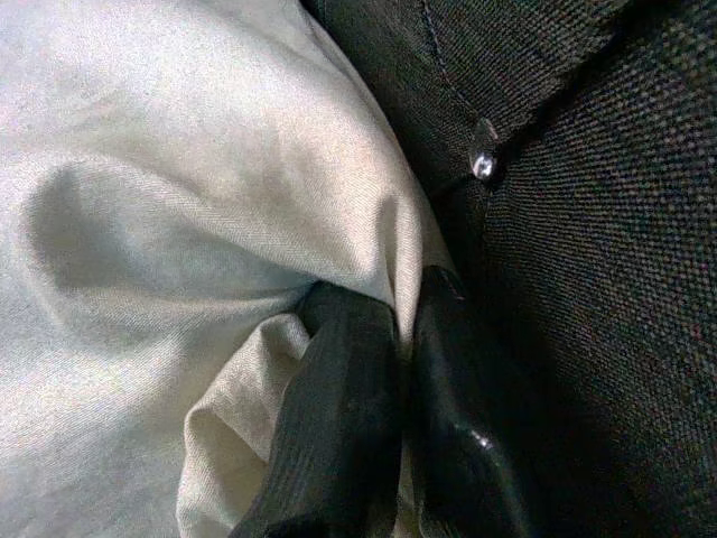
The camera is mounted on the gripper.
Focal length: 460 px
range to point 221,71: 9.7 centimeters
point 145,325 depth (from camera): 8.5 centimeters
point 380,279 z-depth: 7.9 centimeters
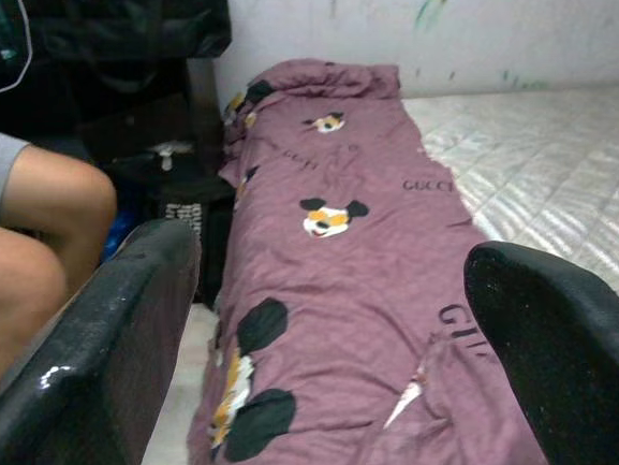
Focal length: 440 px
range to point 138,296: 6.6 centimeters
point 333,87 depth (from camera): 134.3 centimeters
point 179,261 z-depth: 8.5 centimeters
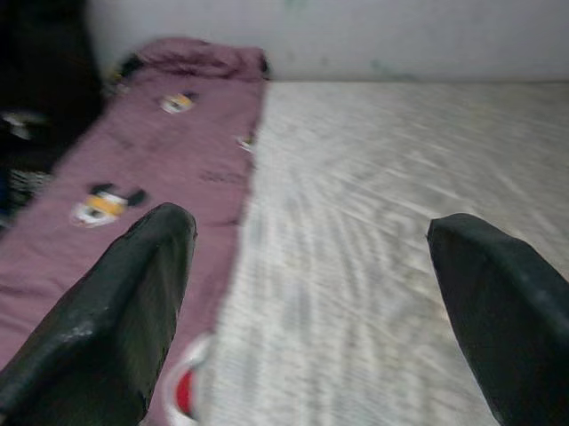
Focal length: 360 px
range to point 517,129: 100.2 centimeters
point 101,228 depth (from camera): 64.4 centimeters
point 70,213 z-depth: 68.3 centimeters
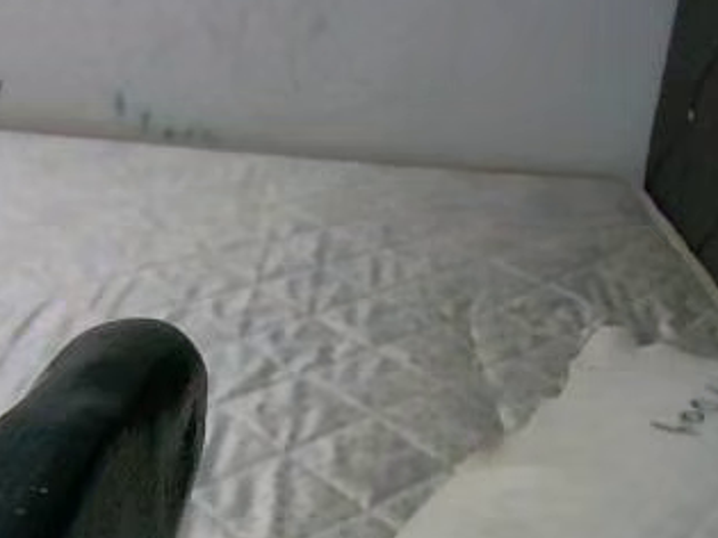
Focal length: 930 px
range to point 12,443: 7.4 centimeters
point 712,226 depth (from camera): 115.1 centimeters
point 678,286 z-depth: 112.1 centimeters
